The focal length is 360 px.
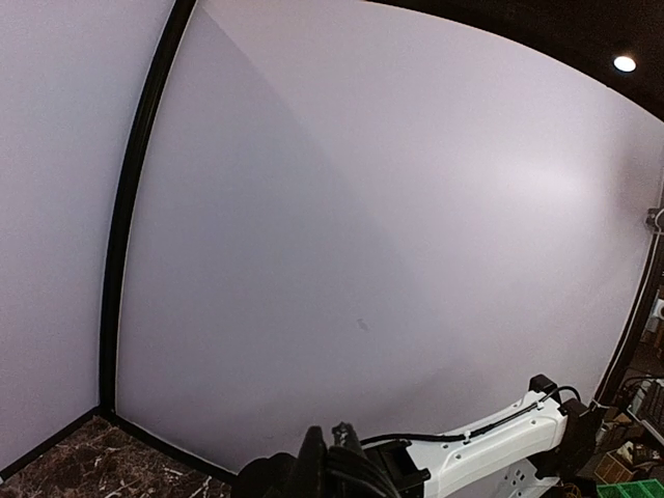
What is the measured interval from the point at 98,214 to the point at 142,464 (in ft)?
1.625

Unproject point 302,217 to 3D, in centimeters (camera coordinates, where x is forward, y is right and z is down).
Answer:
(58.3, -3.4, -5.4)

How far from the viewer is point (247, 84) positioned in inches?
22.53

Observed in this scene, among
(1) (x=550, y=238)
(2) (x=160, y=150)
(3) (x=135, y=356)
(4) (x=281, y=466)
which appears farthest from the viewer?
(3) (x=135, y=356)

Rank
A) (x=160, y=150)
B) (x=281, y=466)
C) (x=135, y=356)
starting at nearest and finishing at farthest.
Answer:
(x=281, y=466) < (x=160, y=150) < (x=135, y=356)

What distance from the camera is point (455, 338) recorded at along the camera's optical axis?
0.561 metres

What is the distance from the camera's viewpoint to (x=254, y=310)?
2.024ft

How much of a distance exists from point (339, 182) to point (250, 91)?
0.228 m

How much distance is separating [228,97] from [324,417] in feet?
2.007

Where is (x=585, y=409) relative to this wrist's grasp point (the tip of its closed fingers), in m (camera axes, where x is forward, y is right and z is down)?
(0.190, 0.279, 0.116)

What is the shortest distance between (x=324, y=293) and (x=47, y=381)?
56.7cm

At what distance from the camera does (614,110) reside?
0.459 meters

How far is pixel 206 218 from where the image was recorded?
2.012 ft

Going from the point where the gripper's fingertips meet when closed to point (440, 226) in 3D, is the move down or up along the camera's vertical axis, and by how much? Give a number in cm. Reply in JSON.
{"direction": "up", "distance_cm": 9.2}

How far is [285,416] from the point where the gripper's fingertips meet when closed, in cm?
60.5

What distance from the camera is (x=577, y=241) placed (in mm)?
505

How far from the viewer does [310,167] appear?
0.571 m

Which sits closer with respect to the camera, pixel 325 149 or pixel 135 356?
pixel 325 149

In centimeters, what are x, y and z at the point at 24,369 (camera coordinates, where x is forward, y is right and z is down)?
(44.6, -52.5, 21.0)

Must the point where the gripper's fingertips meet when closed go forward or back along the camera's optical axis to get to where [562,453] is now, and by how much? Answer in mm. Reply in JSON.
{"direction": "forward", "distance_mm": 195}

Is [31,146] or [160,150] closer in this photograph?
[31,146]

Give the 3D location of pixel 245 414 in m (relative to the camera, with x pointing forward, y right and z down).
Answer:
(0.648, -0.155, 0.326)

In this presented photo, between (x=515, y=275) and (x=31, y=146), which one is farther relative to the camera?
(x=515, y=275)

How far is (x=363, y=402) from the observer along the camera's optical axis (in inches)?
23.67

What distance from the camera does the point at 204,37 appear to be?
57.5 cm

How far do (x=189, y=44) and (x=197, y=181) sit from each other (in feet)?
0.922

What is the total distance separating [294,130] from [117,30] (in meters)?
0.369
